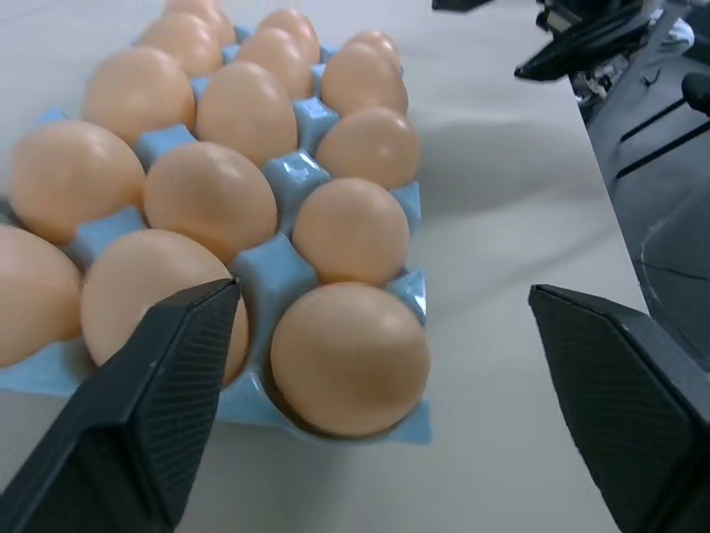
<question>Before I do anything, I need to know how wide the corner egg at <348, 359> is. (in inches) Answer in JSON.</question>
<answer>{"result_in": 1.7}</answer>
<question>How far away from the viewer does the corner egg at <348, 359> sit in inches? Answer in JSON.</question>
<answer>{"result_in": 4.2}</answer>
